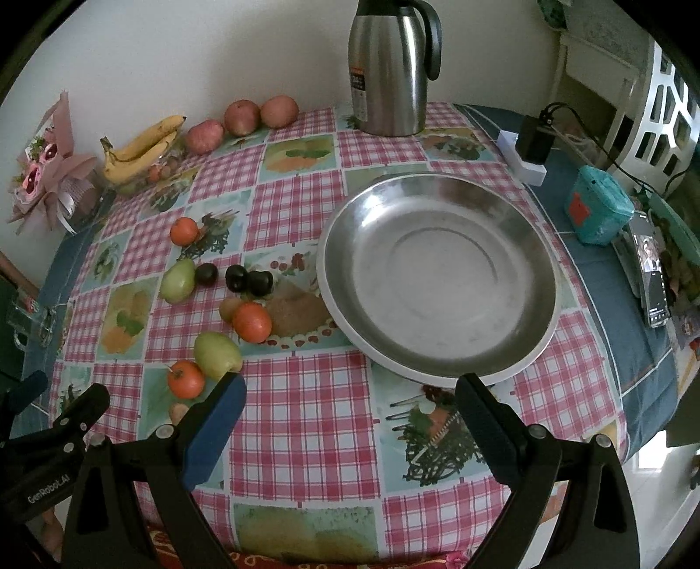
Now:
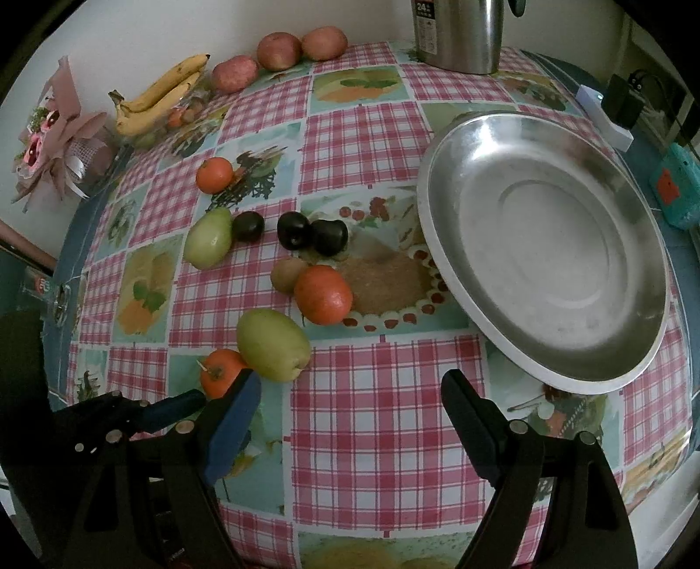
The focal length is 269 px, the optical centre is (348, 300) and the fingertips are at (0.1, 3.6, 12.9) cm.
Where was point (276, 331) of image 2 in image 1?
[217, 346]
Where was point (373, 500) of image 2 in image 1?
[288, 475]
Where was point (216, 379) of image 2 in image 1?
[178, 378]
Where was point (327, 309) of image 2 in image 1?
[250, 330]
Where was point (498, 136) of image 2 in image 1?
[397, 195]
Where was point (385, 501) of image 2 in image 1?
[297, 476]
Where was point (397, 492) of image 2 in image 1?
[306, 468]
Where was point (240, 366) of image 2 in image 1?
[196, 370]
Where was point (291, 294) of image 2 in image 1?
[231, 322]
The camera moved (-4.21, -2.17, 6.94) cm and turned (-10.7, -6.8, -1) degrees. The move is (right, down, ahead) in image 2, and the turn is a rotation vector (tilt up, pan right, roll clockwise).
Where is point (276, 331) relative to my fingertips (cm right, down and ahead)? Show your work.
Match in image 1: (217, 346)
Lens distortion: too large to triangulate
Estimated depth ≈ 14.6 cm
Right of the camera ≈ -4.1 cm
Down from the camera ≈ 1.7 cm
From the fingertips = (right, down, depth) − fingertips = (-4.1, 1.7, 14.6) − (0.1, 3.6, 12.9) = (-4.2, -1.9, 1.7) cm
If I closed now, would that point be between the fingertips? no
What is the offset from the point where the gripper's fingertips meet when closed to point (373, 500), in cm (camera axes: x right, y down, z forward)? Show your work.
Match in image 1: (288, 475)
Lens distortion: too large to triangulate
Estimated depth ≈ 13.0 cm
Right of the camera ≈ 1.5 cm
Down from the camera ≈ 12.2 cm
From the fingertips = (right, down, depth) − fingertips = (1.5, 12.2, 13.0) − (0.1, 3.6, 12.9) = (1.4, 8.6, 0.1) cm
If I closed now, would that point be between the fingertips? no
